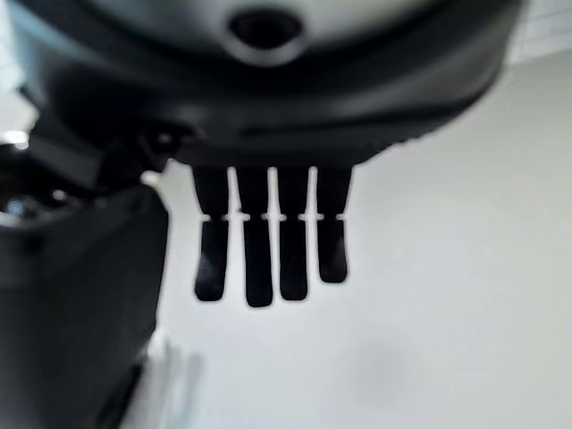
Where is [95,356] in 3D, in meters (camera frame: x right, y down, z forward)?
(-0.060, 0.042, 0.085)

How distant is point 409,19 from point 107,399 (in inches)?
5.56

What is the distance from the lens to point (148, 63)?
0.155 feet

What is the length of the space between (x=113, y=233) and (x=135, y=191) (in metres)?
0.013

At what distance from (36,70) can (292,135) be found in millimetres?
50

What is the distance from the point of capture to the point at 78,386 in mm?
83

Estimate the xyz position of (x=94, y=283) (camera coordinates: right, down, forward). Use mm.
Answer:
(-54, 17, 76)

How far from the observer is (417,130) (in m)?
0.065

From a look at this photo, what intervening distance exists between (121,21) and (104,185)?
40 millimetres

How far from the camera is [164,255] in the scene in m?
0.100

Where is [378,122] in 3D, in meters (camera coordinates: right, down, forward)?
(0.021, -0.023, 0.060)

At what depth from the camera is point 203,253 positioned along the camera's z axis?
4.72 inches

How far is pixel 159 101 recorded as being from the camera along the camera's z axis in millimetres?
53

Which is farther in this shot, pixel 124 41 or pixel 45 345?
pixel 45 345

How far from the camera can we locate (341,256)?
12.1cm

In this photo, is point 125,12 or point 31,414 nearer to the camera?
point 125,12

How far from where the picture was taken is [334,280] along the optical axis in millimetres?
122

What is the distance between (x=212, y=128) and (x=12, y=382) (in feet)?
0.272

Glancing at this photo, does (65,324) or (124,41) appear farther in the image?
(65,324)

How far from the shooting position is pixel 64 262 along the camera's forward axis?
0.067m
